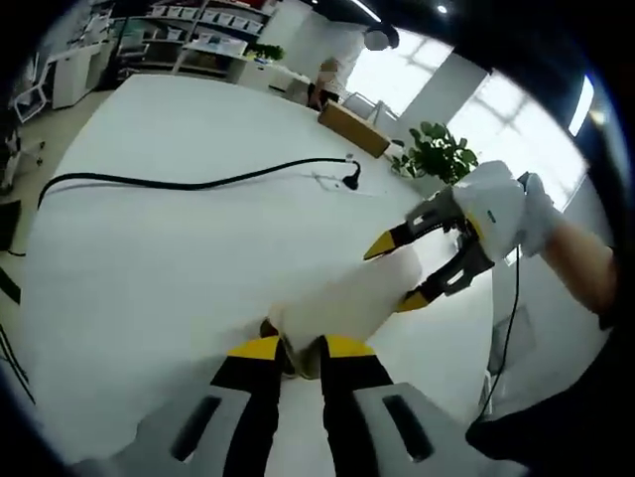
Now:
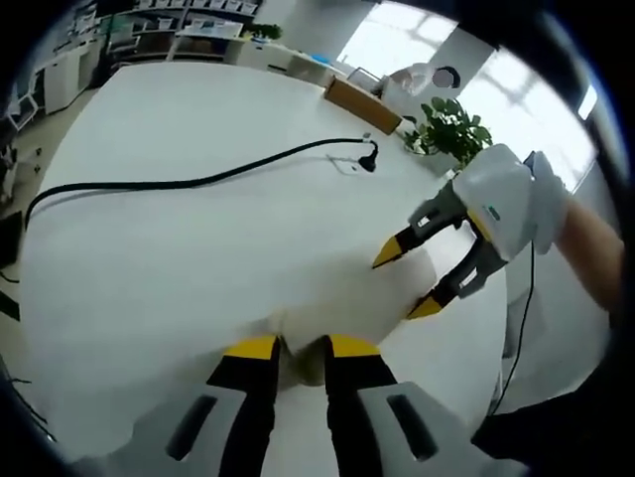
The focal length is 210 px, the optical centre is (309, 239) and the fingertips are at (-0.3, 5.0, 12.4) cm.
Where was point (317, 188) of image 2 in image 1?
[301, 200]
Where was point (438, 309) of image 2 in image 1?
[425, 304]
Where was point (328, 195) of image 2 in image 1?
[311, 207]
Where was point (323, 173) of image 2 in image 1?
[308, 188]
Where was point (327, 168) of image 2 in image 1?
[312, 184]
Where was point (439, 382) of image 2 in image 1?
[429, 381]
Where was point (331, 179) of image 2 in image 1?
[316, 194]
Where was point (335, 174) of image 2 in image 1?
[320, 190]
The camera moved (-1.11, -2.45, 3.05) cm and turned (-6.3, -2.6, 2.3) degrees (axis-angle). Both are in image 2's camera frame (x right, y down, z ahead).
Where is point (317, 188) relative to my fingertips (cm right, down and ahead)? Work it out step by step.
Match in image 1: (301, 200)
Lens distortion: small
Corrected for the turn = (301, 200) rotated by (6.3, 2.6, -2.3) degrees = (308, 176)
Shift in y = 176 − 188 = -12 px
Pixels from centre = 176 − 239 = -63 px
Depth = (focal length × move down − pixels from centre × move ahead) / shift = (210 × (-2.45) − (-63) × 3.05) / (-12) = (-514.5 − (-192.15)) / (-12) = -322.35 / (-12) = 26.9 cm
Right of the camera = (x − centre x) × depth / focal length = (317 − 309) × 26.9 / 210 = 1.0 cm
Down from the camera = (y − centre y) × depth / focal length = (188 − 239) × 26.9 / 210 = -6.5 cm
Offset = (right, down, depth) − fingertips = (1.0, -6.5, 26.9) − (-0.3, 5.0, 12.4) = (1.3, -11.5, 14.5) cm
Is that point where the fingertips would close? no
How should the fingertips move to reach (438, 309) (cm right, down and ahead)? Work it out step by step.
Match in image 1: (425, 304)
Lens distortion: too large to triangulate
Estimated depth ≈ 18.2 cm
Right of the camera ≈ 13.6 cm
Down from the camera ≈ 7.4 cm
Offset = (right, down, depth) − fingertips = (13.6, 7.4, 18.2) − (-0.3, 5.0, 12.4) = (13.9, 2.4, 5.8) cm
Is that point where the fingertips would close? no
